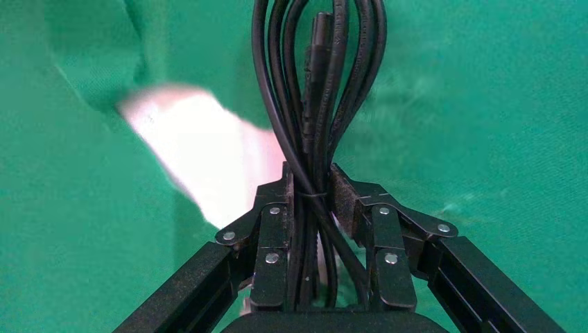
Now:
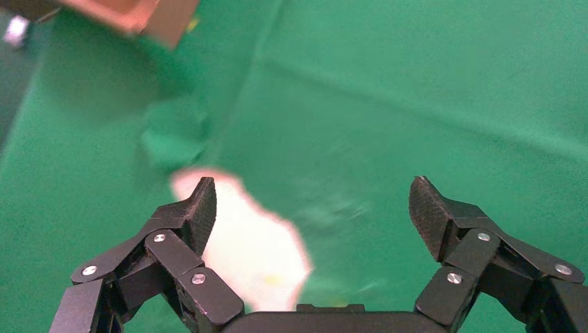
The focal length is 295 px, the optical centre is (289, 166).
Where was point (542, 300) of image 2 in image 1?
on the gripper
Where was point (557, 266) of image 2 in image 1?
on the gripper
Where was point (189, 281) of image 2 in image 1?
on the gripper
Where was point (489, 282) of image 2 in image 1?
on the gripper
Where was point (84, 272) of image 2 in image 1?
on the gripper
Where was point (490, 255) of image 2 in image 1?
on the gripper
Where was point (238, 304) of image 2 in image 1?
on the gripper
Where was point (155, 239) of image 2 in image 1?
on the gripper
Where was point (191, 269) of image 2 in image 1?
on the gripper
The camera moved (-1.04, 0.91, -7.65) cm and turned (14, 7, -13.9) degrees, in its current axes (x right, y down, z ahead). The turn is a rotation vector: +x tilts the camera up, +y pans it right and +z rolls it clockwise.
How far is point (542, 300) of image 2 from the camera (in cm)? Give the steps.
In image 1: it moves with the camera, so can't triangulate
Depth by eye ≈ 9.0 cm
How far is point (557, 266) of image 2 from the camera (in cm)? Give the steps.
In image 1: it moves with the camera, so can't triangulate
Depth by eye ≈ 9.3 cm
